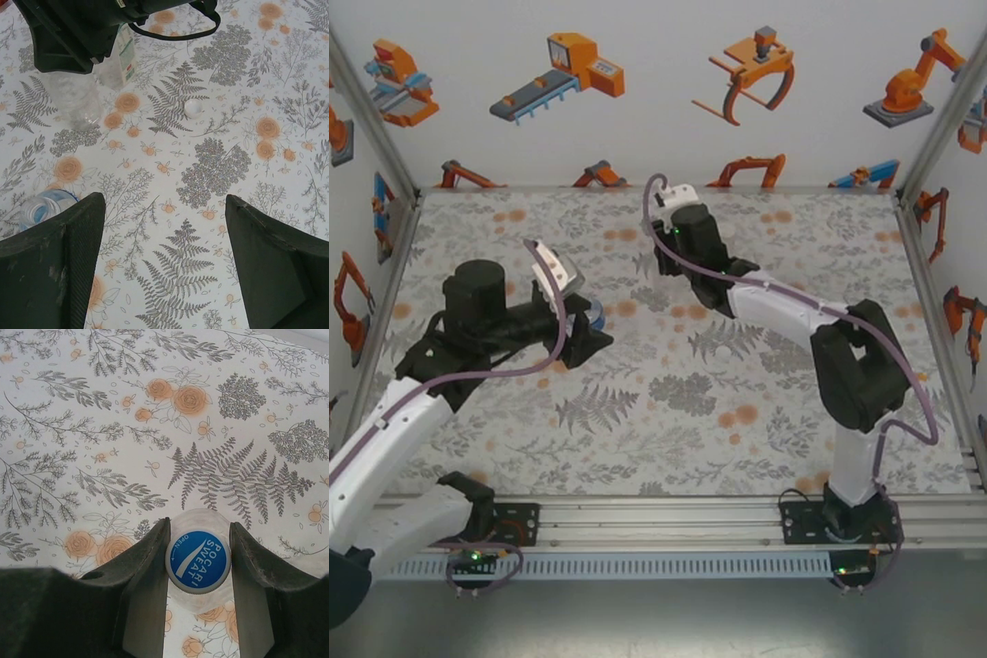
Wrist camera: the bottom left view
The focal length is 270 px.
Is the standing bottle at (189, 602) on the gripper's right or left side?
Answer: left
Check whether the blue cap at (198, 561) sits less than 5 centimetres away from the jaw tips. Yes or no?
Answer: yes
